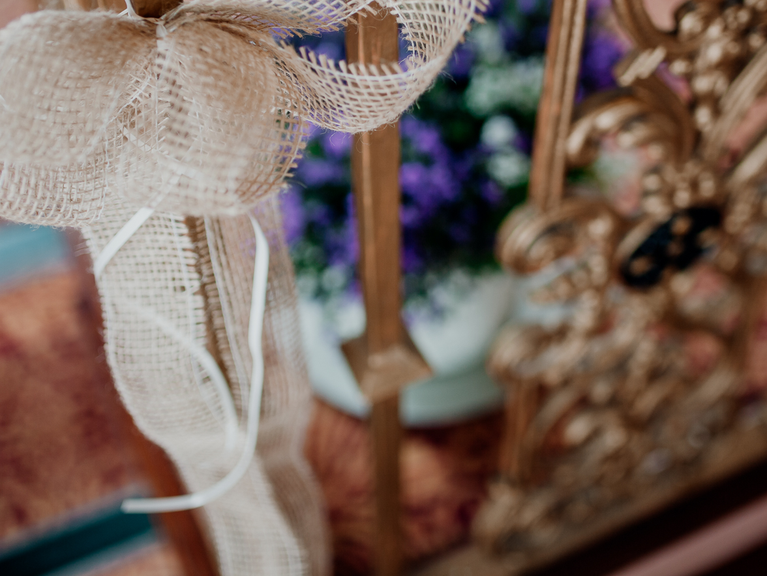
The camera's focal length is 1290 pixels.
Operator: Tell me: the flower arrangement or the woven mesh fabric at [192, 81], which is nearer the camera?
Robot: The woven mesh fabric.
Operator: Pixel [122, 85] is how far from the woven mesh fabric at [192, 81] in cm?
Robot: 3.3 cm.
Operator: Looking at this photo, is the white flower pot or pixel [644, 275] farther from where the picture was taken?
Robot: The white flower pot.
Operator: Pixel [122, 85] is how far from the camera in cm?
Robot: 60.4 cm.
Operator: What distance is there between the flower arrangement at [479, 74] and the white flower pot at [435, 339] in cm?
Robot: 29.1 cm.
